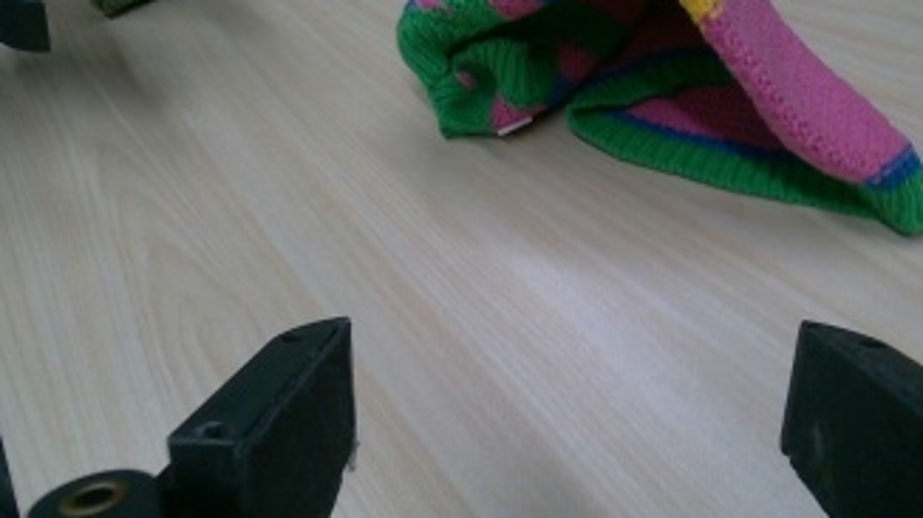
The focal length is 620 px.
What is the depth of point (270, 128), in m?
0.28
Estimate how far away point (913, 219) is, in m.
0.19
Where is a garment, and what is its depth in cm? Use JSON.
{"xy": [675, 77], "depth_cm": 24.6}
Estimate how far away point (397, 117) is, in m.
0.27
